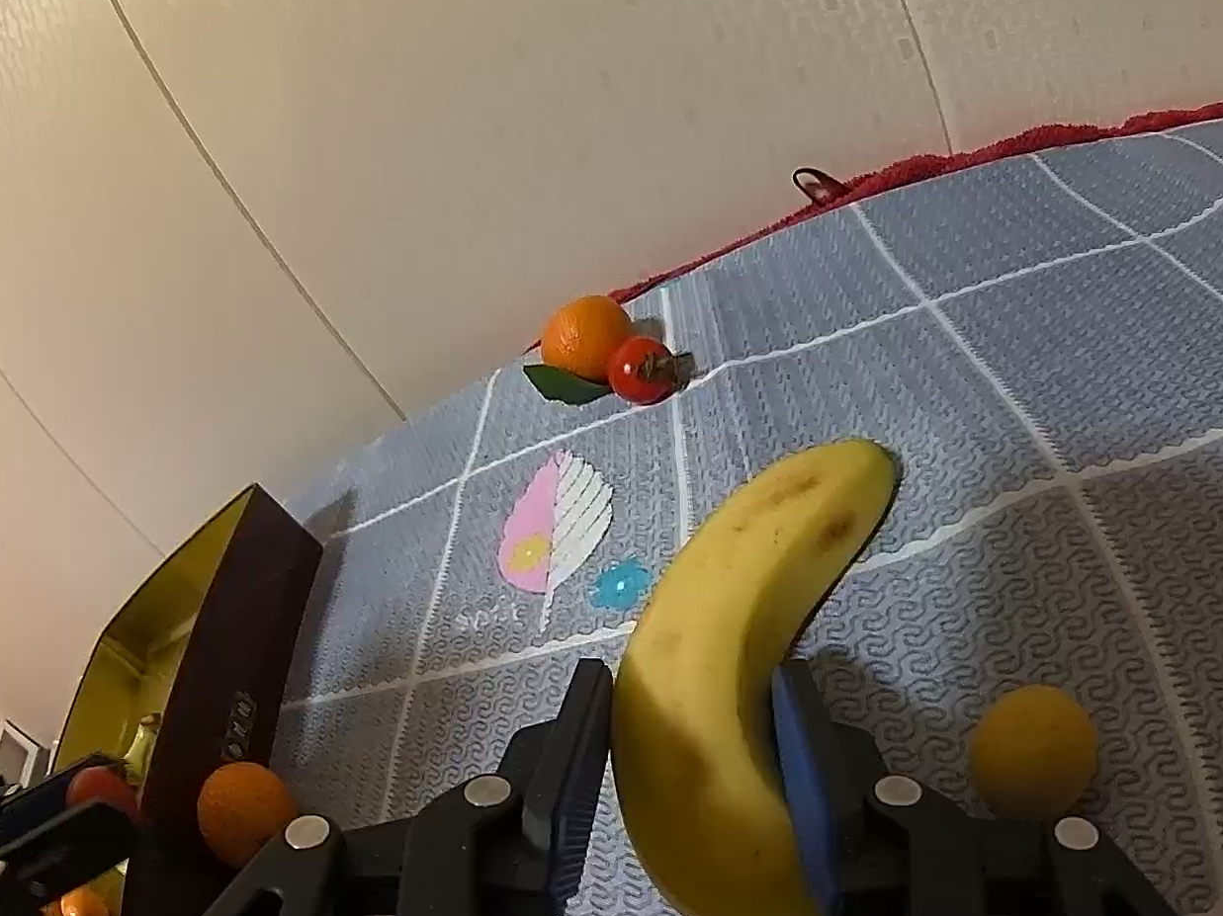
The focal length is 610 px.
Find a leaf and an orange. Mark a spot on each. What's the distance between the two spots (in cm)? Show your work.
Leaf: at (552, 381), depth ≈ 25.0 cm
Orange: at (579, 341), depth ≈ 24.0 cm
Difference in the image plane ≈ 2.0 cm
Depth difference = 25.0 - 24.0 = 1.0 cm
Total distance = √(difference in the image plane² + depth difference²) = √(2.0² + 1.0²) = 2.2 cm
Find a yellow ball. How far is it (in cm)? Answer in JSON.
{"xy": [1035, 743], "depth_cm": 8.7}
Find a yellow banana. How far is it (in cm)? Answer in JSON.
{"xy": [705, 814], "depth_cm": 9.9}
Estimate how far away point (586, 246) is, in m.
0.32
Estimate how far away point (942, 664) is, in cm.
12.2
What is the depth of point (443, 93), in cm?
24.9
